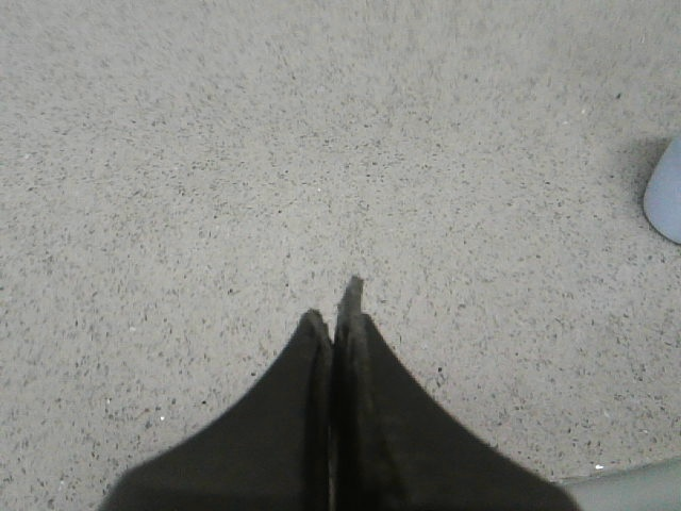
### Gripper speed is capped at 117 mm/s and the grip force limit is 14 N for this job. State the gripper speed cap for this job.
117 mm/s

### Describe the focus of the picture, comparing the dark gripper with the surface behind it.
Gripper blurry, surface fairly sharp

### Which of the two, the surface at (450, 464) or the surface at (140, 200), is further from the camera?
surface at (140, 200)

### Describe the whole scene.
A light grey surface covered in small dark speckles fills most of the view. Dark, blurry gripper fingers reach up from the bottom centre, and a pale blue object is cut off by the right edge. A smooth grey-green area shows at the bottom right corner, beyond the edge of the speckled surface.

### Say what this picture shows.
A dark gripper points over a speckled grey surface, with part of a pale blue rounded object at the right edge.

